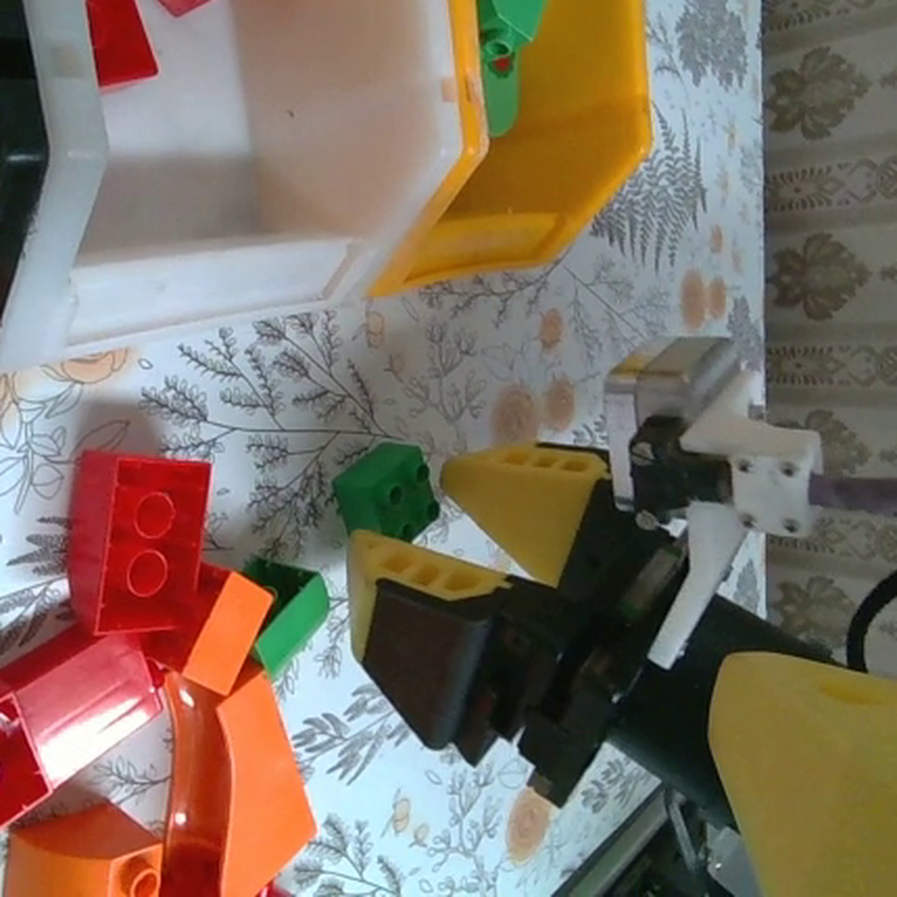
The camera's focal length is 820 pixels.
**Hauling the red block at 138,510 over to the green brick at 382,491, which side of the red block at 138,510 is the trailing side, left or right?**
left

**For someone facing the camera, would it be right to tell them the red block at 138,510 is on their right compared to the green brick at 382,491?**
yes

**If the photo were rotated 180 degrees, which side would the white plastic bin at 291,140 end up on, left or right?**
right

